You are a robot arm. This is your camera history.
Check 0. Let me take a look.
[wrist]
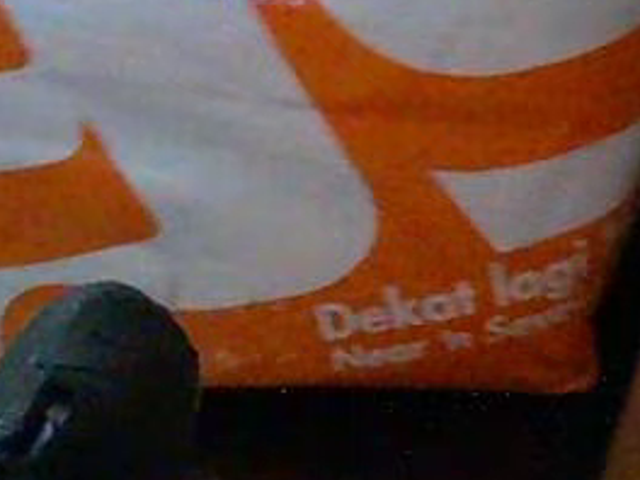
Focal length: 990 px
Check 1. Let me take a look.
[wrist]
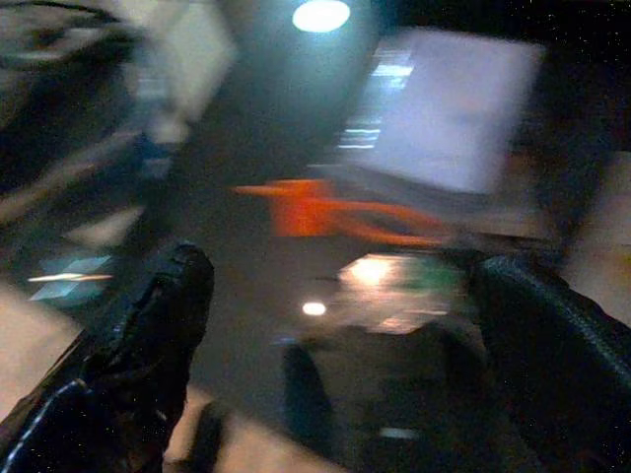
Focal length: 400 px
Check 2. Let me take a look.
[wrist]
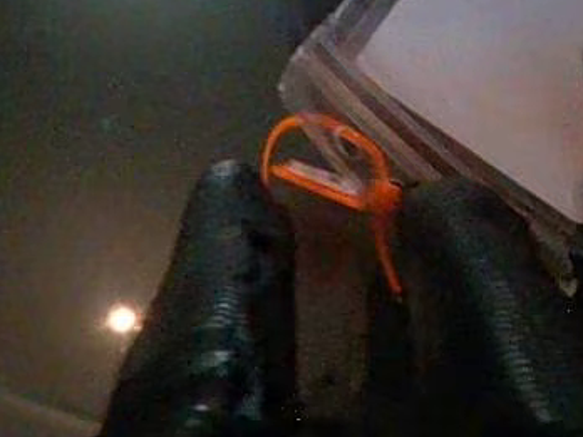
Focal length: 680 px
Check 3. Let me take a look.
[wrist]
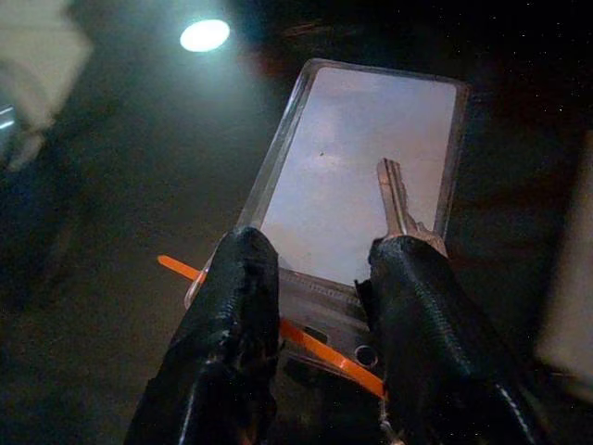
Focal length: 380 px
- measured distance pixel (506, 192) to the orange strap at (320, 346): 8.0 cm.
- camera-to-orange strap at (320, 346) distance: 9.3 cm.
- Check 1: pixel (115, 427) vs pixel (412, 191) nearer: Pixel (115, 427).
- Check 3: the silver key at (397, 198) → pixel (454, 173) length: 2.1 cm.
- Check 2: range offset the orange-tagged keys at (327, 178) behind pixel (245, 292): 4.9 cm.
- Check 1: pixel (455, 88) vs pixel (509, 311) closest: Pixel (509, 311).
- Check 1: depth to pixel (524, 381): 7.6 cm.
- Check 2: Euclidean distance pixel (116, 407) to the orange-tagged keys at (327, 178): 6.4 cm.
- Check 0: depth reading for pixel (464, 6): 29.0 cm.
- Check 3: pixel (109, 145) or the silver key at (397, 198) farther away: Pixel (109, 145).
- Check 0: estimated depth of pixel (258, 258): 34.2 cm.
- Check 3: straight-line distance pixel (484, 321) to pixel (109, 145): 16.7 cm.
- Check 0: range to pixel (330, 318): 35.5 cm.
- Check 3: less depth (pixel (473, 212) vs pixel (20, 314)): Pixel (473, 212).
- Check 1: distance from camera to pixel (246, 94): 19.7 cm.
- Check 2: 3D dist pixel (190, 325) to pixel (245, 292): 0.7 cm.
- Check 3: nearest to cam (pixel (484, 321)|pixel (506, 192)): Pixel (484, 321).
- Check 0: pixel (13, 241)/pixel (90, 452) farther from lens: Pixel (13, 241).
